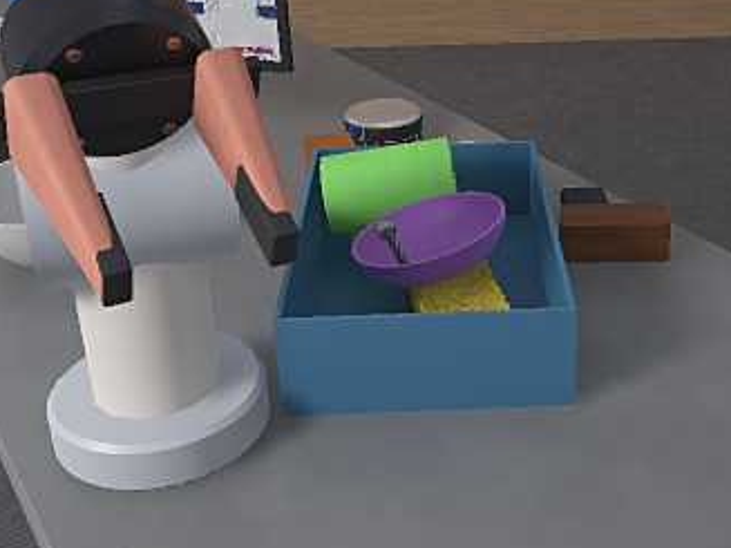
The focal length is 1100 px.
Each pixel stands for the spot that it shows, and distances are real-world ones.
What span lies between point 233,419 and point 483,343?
0.555 feet

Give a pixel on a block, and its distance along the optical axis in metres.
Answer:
[613,231], 0.913 metres

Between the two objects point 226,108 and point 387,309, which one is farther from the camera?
point 387,309

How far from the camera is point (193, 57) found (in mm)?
396

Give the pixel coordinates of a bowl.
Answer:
[432, 238]

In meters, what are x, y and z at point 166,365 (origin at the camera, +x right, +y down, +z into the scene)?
(-0.123, 0.056, 0.704)

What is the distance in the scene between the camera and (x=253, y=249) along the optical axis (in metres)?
0.993

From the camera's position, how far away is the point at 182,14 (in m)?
0.386

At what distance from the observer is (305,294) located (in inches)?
34.25

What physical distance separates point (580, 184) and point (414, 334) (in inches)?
15.84

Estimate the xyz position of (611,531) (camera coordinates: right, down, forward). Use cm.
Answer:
(14.4, 15.0, 64.5)

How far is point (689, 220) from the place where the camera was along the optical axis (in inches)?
107.50

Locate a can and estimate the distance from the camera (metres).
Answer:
(383, 121), 1.156 metres

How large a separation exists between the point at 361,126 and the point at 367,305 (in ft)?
1.076

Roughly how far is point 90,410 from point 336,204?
0.274 m

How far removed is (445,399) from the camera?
0.757m

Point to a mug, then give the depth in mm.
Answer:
[383,182], 902 mm

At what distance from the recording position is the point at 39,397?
2.664ft

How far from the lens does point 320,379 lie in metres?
0.753
